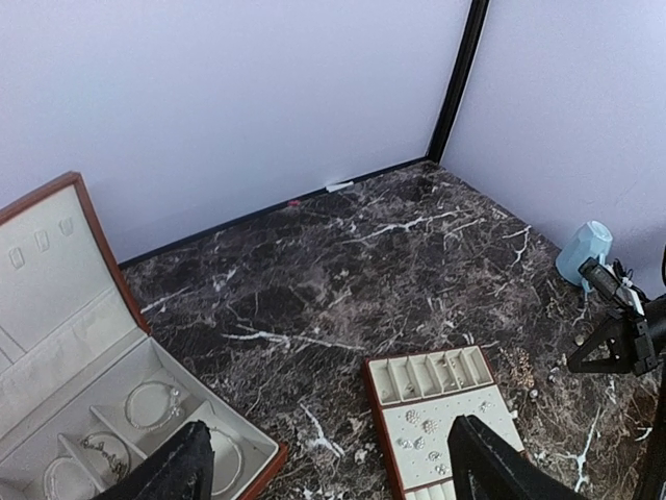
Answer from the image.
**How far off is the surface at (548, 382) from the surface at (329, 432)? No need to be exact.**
~310 millimeters.

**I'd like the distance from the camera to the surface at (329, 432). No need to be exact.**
~332 millimeters.

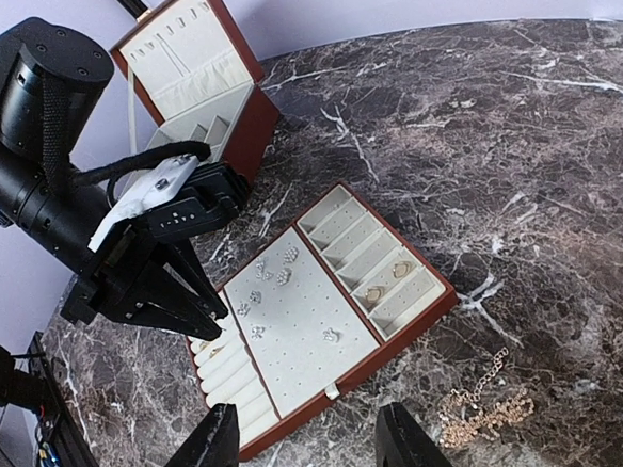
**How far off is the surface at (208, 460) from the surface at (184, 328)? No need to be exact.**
~182 millimeters.

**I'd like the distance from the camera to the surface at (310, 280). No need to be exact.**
~290 millimeters.

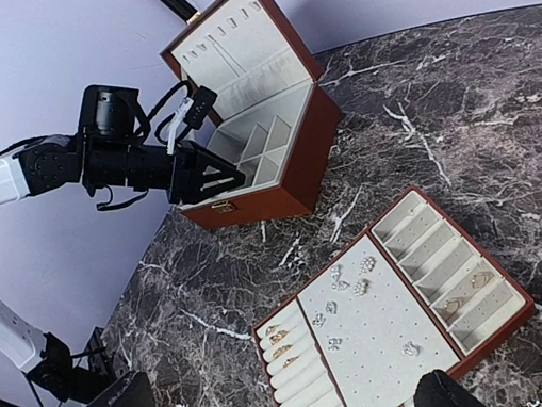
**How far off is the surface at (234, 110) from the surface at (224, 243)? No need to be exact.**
~229 millimeters.

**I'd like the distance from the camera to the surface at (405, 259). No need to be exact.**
~276 millimeters.

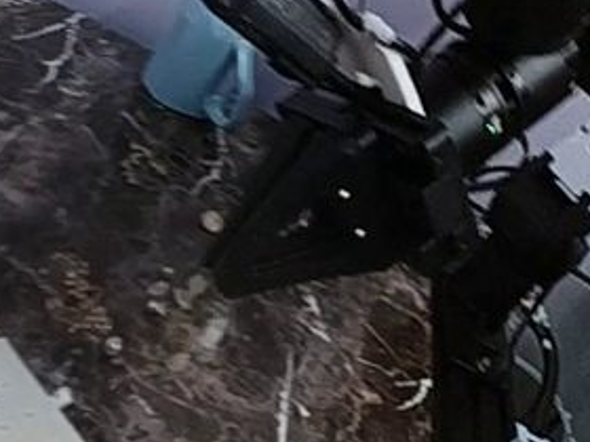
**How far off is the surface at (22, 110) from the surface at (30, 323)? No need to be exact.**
~209 millimeters.

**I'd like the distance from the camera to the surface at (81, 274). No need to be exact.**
~424 millimeters.

